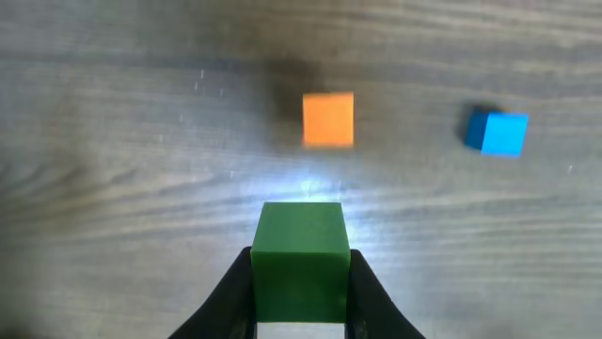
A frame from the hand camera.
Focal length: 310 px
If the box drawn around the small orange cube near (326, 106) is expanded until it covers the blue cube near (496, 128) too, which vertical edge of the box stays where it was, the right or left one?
Left
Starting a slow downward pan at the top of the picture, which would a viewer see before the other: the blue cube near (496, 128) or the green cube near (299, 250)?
The blue cube
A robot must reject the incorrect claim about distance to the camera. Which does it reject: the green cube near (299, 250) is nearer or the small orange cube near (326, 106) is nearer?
The small orange cube is nearer
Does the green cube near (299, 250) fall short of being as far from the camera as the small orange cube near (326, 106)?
Yes
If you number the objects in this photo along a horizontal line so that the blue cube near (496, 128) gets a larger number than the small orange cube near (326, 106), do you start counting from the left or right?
Left
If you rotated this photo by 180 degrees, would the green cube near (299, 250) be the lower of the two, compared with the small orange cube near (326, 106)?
No
